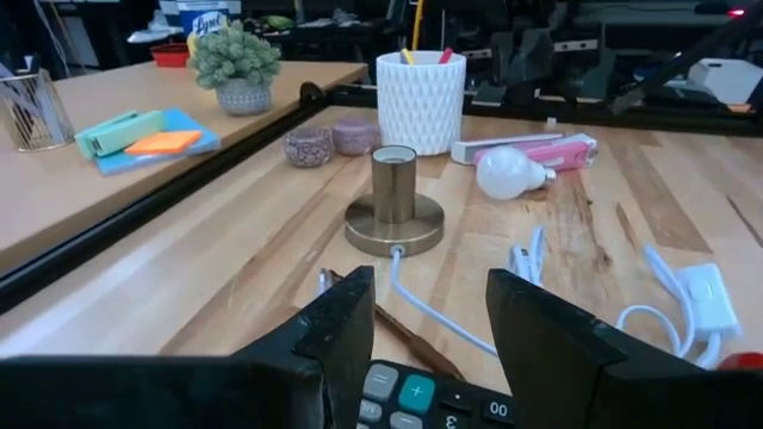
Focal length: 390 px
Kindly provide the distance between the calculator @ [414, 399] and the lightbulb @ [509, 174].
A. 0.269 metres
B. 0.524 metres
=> A.
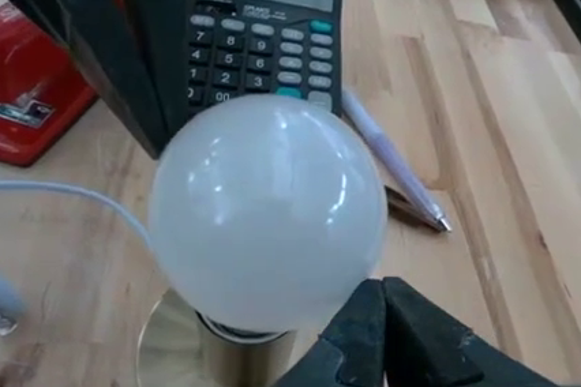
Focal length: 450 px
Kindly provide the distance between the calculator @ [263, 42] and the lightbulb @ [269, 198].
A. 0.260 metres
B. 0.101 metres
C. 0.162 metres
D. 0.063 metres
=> A.
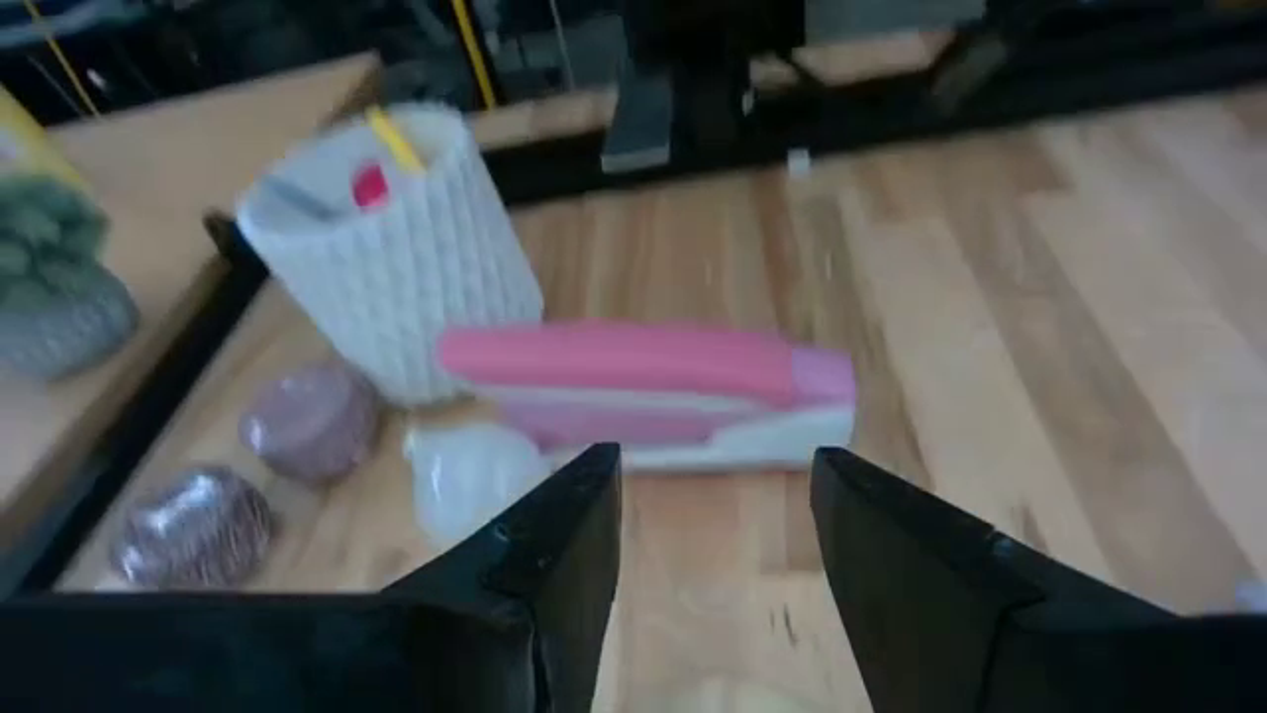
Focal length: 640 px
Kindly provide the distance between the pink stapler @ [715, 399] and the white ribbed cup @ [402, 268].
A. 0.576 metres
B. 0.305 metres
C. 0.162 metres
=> C.
